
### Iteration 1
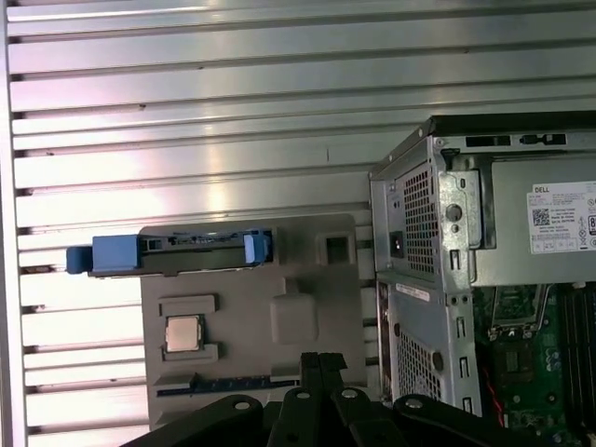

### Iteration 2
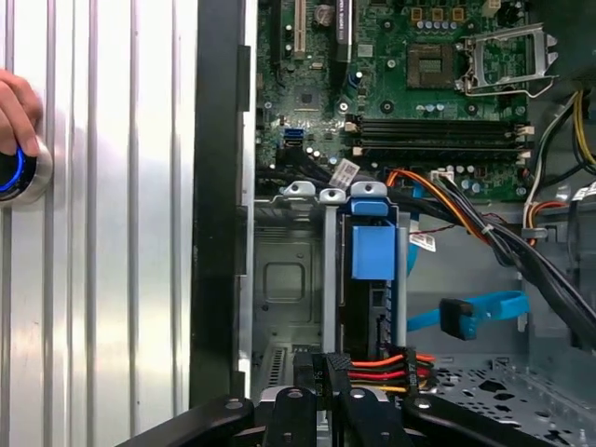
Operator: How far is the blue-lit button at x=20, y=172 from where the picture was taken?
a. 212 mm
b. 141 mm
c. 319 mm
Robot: c
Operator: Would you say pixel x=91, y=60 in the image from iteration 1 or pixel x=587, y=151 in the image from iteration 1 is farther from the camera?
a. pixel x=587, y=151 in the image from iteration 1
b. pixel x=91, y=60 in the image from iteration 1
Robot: b
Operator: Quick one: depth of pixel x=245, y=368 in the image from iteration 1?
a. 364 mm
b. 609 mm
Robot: a
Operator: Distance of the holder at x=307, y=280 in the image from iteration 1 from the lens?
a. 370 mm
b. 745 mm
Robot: a
